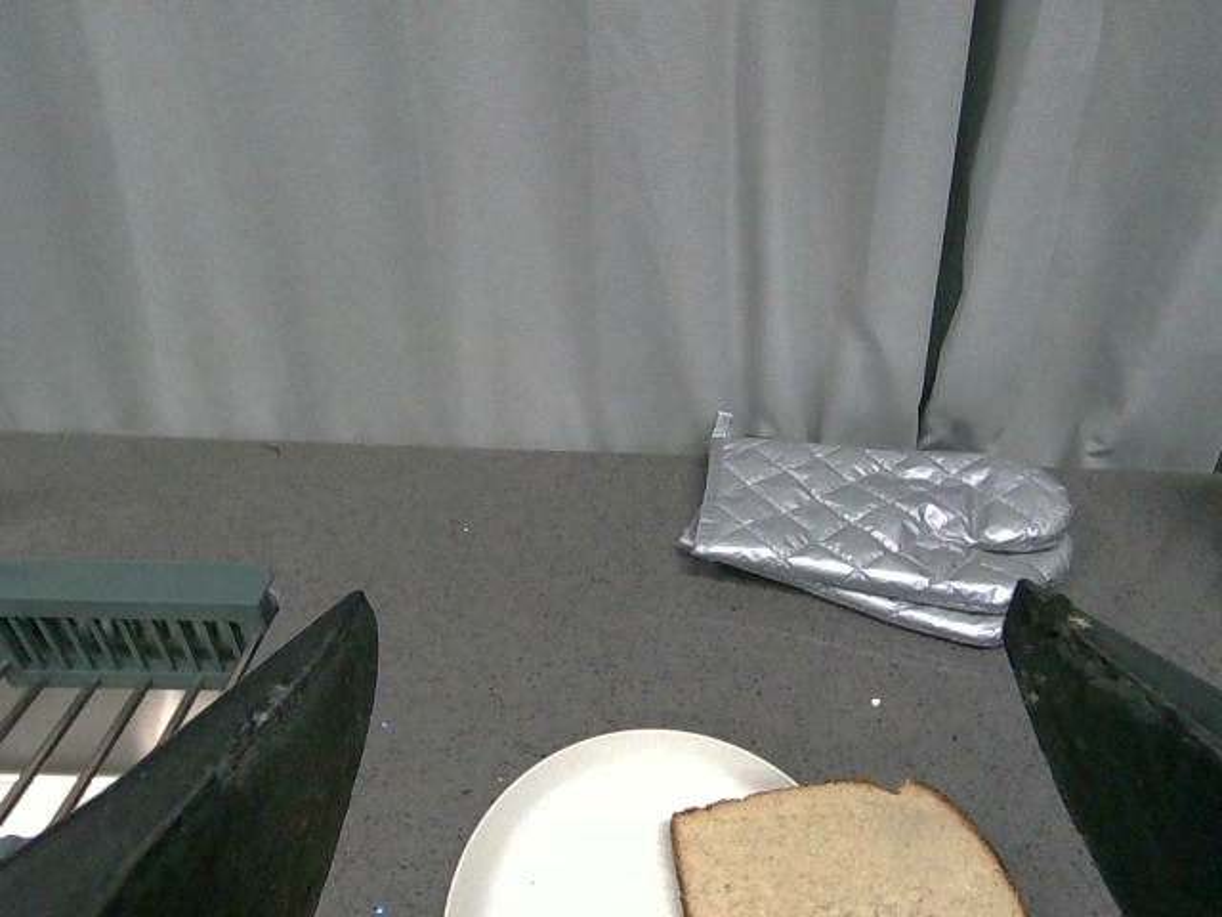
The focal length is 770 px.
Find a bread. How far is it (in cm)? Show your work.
Location: (846, 849)
Opposite edges: (674, 849), (991, 849)
Size in the image = 991 - 674 = 317 px
Physical size ≈ 13.5 cm
Distance = focal length × physical size / size in the image = 770 × 13.5 / 317 = 32.8 cm
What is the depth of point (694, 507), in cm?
58.6
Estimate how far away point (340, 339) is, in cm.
60.1
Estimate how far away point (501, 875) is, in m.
0.343
